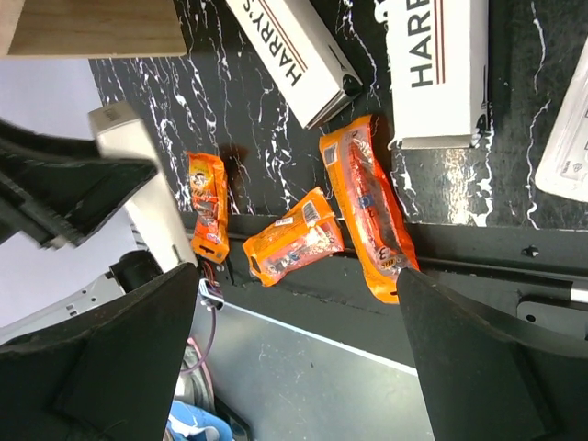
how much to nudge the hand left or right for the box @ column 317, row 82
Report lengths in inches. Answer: 0.8 inches right
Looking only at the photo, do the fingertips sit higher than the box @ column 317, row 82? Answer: No
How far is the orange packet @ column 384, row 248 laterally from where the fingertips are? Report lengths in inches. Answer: 3.2 inches right
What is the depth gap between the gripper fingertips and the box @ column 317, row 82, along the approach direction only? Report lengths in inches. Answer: About 8.3 inches
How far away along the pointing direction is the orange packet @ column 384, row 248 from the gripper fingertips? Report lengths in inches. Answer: About 4.4 inches
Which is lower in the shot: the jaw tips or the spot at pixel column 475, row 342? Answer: The spot at pixel column 475, row 342
